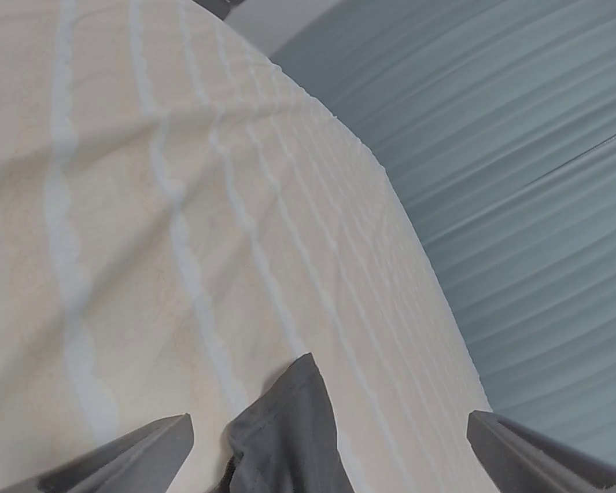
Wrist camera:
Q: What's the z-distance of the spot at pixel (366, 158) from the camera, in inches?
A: 40.4 in.
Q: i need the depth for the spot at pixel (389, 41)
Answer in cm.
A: 158.5 cm.
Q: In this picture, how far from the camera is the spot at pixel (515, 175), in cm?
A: 125.3 cm.
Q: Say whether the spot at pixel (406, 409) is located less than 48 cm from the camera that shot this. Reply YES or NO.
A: YES.
